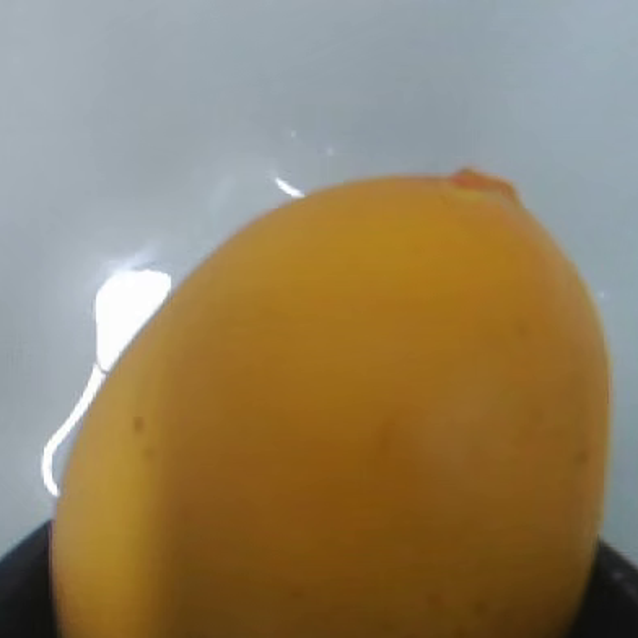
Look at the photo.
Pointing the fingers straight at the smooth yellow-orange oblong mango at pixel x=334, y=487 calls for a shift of 0.2 centimetres right and 3.8 centimetres up.
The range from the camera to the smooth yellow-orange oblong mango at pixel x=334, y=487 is 7.6 centimetres.
